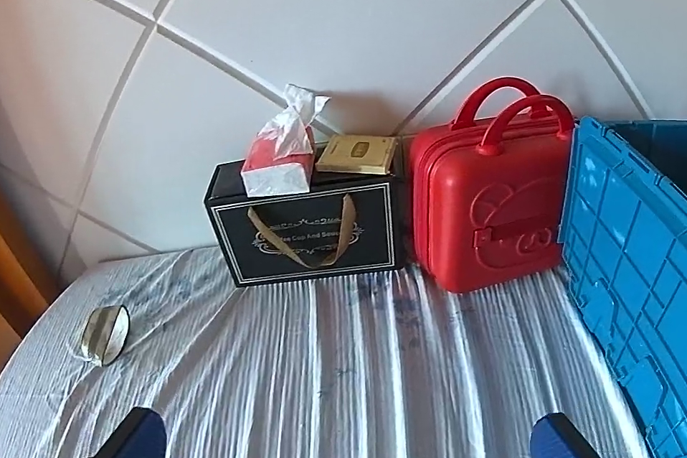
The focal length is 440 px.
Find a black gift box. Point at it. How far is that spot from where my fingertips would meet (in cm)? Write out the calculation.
Where the fingertips would meet: at (342, 401), depth ≈ 13.1 cm
Black gift box: at (305, 230), depth ≈ 65.7 cm
Ahead = object depth - fingertip depth = 65.7 - 13.1 = 52.6 cm
Right of the fingertips ≈ -5.8 cm
Down from the fingertips ≈ -11.8 cm
Distance = √(ahead² + right² + down²) = √(52.6² + (-5.8)² + (-11.8)²) = 54.2 cm
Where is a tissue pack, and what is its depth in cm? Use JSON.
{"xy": [276, 155], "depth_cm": 56.4}
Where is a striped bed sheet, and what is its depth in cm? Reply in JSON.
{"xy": [344, 411], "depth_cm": 55.4}
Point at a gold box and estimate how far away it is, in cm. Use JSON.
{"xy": [356, 155], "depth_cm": 62.4}
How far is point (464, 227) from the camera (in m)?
0.555
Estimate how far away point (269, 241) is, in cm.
66.8
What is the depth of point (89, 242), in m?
0.836
